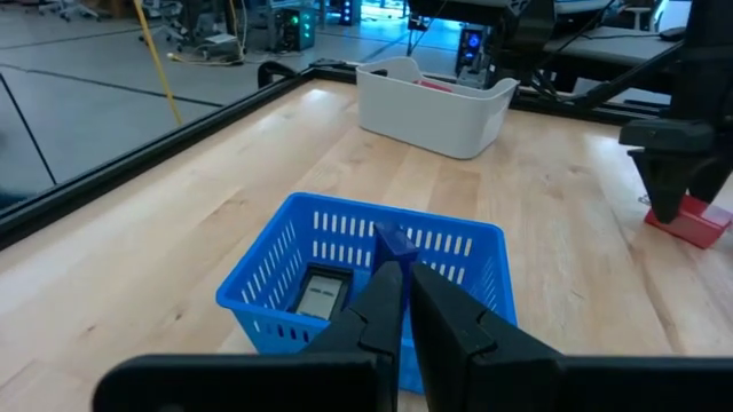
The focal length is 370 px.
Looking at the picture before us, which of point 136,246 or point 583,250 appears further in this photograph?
point 583,250

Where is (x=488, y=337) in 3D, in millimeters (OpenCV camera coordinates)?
(20, 22, 63)

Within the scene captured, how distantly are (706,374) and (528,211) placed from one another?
0.377 m

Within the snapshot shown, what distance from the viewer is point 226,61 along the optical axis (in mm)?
3815

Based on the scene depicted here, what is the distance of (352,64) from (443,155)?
0.398 meters

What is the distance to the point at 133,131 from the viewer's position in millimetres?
2299

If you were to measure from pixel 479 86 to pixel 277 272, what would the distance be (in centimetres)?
57.7

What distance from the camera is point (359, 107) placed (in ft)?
1.709

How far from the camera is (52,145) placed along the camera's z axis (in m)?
2.063

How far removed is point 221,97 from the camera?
2.927 metres

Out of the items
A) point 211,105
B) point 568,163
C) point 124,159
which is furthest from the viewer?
point 211,105

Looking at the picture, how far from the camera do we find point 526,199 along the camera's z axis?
0.407 meters

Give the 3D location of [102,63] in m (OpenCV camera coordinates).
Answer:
(-2.524, -1.382, 3.463)

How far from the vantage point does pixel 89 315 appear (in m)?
0.245

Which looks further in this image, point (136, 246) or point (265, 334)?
point (136, 246)

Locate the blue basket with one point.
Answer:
[363, 275]

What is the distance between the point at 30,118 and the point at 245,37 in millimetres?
2298

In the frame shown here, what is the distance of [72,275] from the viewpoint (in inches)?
10.79
